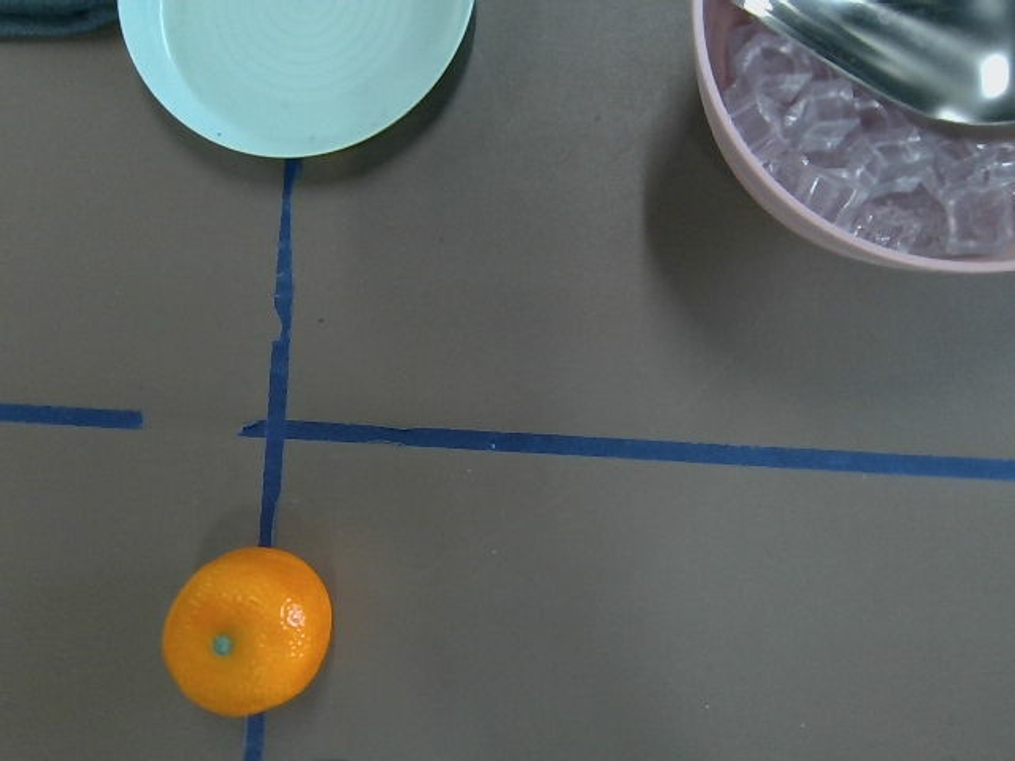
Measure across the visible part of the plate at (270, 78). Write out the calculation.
Physical size ≈ 15.2 cm
Opposite edges: (141, 78), (438, 78)
Apparent size = 438 − 141 = 297 px
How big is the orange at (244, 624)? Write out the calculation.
Physical size ≈ 7.0 cm
Opposite edges: (212, 560), (283, 700)
Apparent size = √((283 − 212)² + (700 − 560)²) = 157 px
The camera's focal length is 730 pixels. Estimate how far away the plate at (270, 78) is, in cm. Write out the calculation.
Depth = focal length × physical size / apparent size = 730 × 15.2 / 297 = 37.4 cm
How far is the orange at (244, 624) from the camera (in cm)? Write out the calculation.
Depth = focal length × physical size / apparent size = 730 × 7.0 / 157 = 32.5 cm
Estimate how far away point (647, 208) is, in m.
0.367
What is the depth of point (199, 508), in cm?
38.2
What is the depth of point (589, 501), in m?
0.365
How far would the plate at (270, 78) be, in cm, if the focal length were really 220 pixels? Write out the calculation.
Depth = focal length × physical size / apparent size = 220 × 15.2 / 297 = 11.3 cm
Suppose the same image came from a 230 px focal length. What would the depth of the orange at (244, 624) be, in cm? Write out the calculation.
Depth = focal length × physical size / apparent size = 230 × 7.0 / 157 = 10.3 cm
